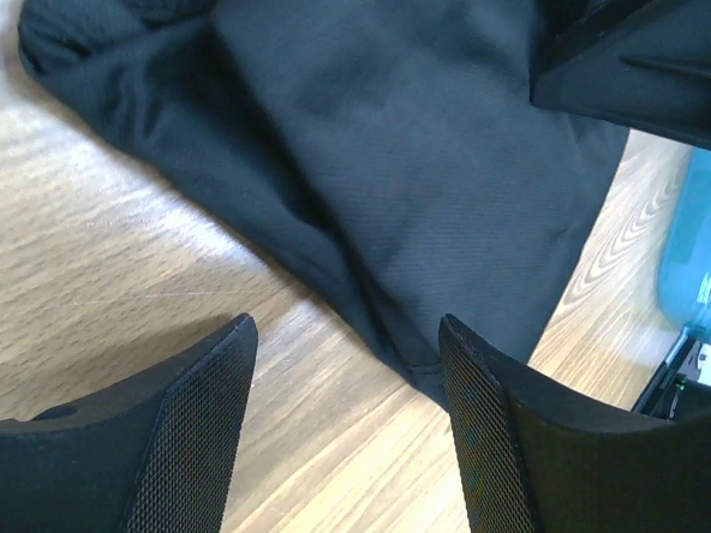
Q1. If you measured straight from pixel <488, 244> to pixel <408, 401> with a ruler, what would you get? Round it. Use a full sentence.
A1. As the crow flies, pixel <488, 244> to pixel <408, 401> is 8cm.

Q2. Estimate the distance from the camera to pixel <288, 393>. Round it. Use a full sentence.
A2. Seen from the camera, pixel <288, 393> lies at a depth of 17cm.

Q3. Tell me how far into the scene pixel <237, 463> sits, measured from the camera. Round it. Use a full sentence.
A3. In this image, the depth of pixel <237, 463> is roughly 16cm.

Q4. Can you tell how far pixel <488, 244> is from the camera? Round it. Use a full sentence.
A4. From the lens, pixel <488, 244> is about 20cm away.

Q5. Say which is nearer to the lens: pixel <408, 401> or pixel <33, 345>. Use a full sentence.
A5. Looking at pixel <408, 401> and pixel <33, 345>, the camera sits closer to pixel <33, 345>.

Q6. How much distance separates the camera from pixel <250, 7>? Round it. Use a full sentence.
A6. The z-distance from the camera to pixel <250, 7> is 11cm.

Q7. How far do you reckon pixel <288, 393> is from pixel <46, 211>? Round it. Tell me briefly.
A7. Straight-line distance, pixel <288, 393> to pixel <46, 211>: 10cm.

